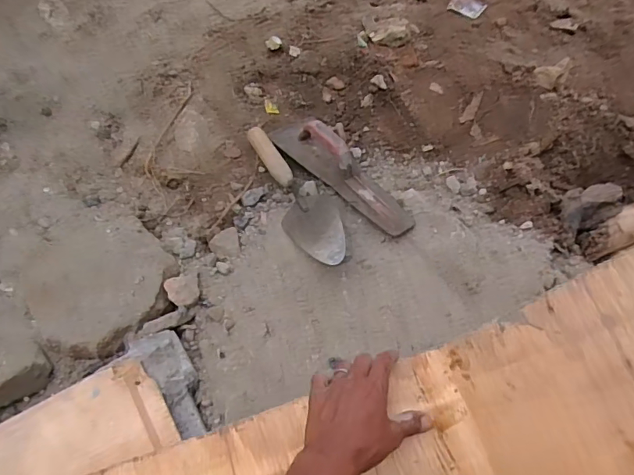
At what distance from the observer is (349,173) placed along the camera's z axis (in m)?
0.804

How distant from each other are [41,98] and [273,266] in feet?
1.878

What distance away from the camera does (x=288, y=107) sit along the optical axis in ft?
2.922

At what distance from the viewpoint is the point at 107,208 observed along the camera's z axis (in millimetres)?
775

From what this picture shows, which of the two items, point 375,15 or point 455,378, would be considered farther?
point 375,15

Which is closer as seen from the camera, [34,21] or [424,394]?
[424,394]

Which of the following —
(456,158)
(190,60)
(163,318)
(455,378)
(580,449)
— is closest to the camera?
(580,449)

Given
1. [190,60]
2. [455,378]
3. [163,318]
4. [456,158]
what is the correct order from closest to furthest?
1. [455,378]
2. [163,318]
3. [456,158]
4. [190,60]

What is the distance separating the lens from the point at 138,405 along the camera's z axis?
1.936 feet

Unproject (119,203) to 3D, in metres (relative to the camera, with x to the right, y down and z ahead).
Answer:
(-0.323, -0.056, 0.787)

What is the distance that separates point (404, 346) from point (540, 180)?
1.321 ft

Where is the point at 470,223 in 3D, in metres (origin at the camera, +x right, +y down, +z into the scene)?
(0.253, -0.024, 0.793)

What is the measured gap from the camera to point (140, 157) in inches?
32.66

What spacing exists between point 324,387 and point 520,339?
0.192 m

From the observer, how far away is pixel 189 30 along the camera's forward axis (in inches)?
41.91

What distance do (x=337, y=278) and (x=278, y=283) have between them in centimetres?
8.8

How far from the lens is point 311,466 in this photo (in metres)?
0.398

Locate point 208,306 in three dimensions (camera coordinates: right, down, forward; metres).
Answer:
(-0.157, 0.100, 0.693)

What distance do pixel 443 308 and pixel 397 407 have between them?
231 mm

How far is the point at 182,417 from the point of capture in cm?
60.8

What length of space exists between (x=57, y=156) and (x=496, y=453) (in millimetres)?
808

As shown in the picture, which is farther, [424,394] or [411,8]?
[411,8]

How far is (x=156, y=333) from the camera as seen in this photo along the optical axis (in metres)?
0.651
